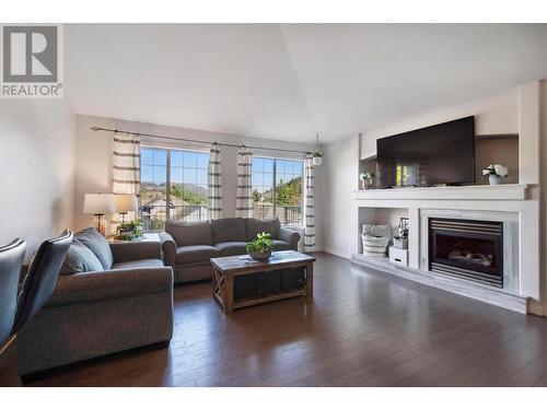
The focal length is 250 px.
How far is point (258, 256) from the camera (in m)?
2.91
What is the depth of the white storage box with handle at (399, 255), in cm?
396.1
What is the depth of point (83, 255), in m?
1.89
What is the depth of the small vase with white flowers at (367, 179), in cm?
470.5
